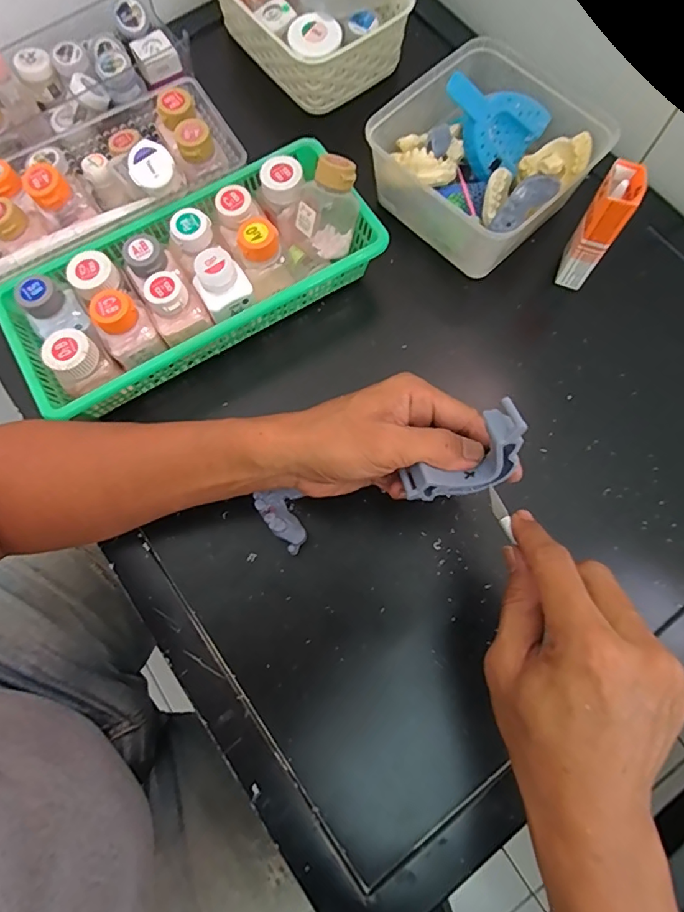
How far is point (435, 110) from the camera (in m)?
0.397
